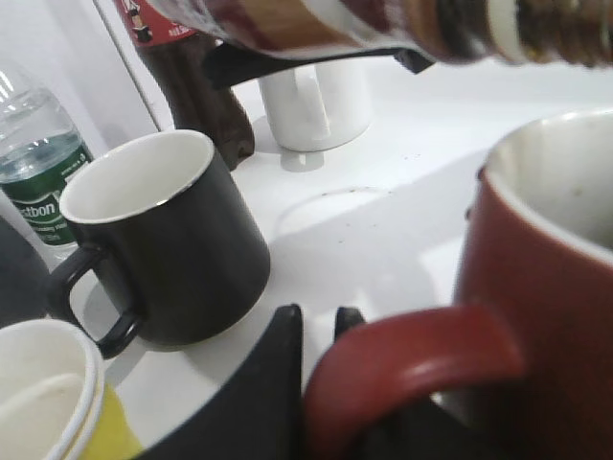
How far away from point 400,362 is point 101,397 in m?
0.09

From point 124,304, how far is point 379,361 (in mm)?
159

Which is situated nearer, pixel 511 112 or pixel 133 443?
pixel 133 443

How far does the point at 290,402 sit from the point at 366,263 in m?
0.15

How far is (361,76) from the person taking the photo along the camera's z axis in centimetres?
30.1

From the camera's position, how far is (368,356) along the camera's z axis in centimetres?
7.1

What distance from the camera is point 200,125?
29.2 centimetres

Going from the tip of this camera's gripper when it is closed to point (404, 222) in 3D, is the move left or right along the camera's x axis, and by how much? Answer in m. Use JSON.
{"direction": "right", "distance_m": 0.047}

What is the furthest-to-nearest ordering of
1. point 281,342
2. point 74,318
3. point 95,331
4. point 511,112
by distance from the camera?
point 511,112 → point 95,331 → point 74,318 → point 281,342

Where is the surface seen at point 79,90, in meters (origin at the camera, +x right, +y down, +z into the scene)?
(-0.157, -0.085, 0.328)

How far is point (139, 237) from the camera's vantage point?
0.589 feet

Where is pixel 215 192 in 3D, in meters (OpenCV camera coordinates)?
(-0.038, -0.009, 0.194)

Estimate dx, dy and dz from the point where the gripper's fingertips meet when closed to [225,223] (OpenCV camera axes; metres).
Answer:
(-0.037, -0.031, 0.080)

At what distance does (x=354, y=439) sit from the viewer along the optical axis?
0.227 ft

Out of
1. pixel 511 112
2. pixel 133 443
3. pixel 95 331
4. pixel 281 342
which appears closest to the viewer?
pixel 281 342

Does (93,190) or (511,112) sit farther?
(511,112)

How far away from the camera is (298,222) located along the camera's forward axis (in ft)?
0.85

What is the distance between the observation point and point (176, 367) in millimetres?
205

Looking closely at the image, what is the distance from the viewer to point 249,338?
20.7 centimetres

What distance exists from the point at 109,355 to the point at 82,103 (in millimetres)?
207

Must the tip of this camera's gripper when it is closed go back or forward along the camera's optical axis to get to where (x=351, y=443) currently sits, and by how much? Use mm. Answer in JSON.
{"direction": "back", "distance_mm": 50}

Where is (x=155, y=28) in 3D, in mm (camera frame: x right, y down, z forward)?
(-80, -98, 251)

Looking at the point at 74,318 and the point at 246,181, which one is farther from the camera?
the point at 246,181

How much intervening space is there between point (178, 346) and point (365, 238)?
0.10 m

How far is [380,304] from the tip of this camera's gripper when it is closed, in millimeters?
89

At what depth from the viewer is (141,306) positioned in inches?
7.79

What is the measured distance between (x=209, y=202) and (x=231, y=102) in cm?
12.6
